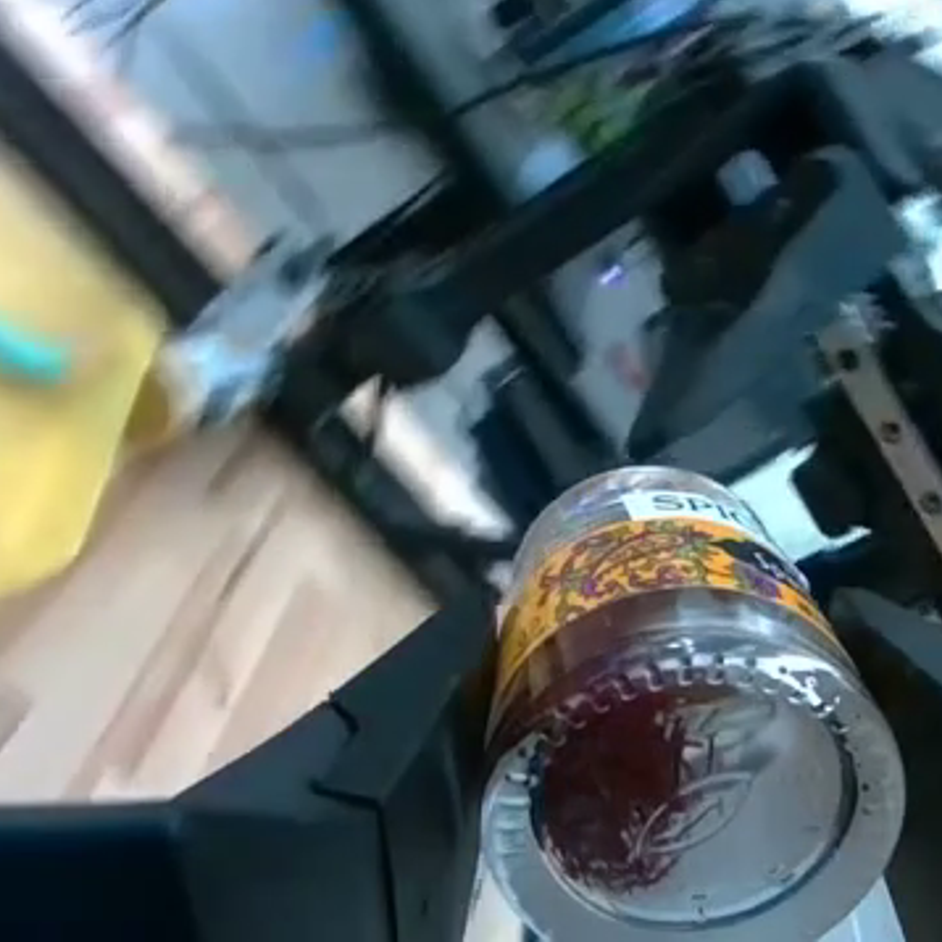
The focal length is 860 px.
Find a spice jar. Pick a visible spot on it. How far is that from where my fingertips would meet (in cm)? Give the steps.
Where the fingertips would meet: pixel (672, 625), depth ~ 11.0 cm
Spice jar: pixel (695, 798), depth ~ 8.1 cm
Ahead = object depth - fingertip depth = 8.1 - 11.0 = -2.9 cm
Right of the fingertips ~ 0.0 cm
Down from the fingertips ~ 1.2 cm
Straight-line distance = sqrt(ahead**2 + right**2 + down**2) = sqrt((-2.9)**2 + 0.0**2 + 1.2**2) = 3.1 cm
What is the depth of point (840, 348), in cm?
20.5
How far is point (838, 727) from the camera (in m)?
0.079
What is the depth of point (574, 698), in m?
0.078
